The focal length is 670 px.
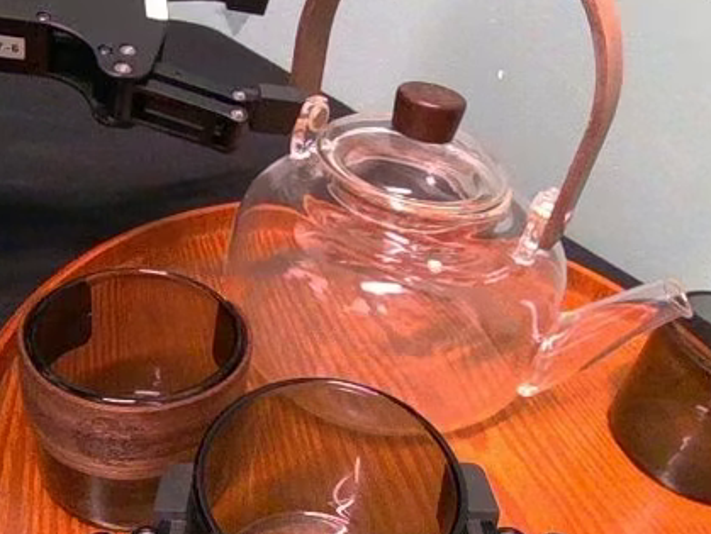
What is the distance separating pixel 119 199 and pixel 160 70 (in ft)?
0.559

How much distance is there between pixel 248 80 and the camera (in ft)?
2.075

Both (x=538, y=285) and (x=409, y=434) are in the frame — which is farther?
(x=538, y=285)

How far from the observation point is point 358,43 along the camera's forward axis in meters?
0.599

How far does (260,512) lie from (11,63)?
183mm

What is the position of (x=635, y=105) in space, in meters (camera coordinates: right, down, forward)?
(0.169, -0.098, 0.423)

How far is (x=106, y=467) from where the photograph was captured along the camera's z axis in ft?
0.603

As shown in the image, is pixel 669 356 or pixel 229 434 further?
pixel 669 356

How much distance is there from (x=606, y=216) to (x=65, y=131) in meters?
0.374

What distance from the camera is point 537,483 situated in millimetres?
262

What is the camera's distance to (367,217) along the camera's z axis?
0.245m

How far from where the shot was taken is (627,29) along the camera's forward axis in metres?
0.417

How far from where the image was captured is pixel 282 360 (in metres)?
0.254

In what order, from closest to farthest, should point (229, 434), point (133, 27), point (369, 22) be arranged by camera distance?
point (229, 434) < point (133, 27) < point (369, 22)

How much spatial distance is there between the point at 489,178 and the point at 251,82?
16.51 inches

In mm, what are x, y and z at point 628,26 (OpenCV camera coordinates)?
(162, -144, 415)

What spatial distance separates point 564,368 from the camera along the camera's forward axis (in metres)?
0.261

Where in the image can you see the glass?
(326, 487)
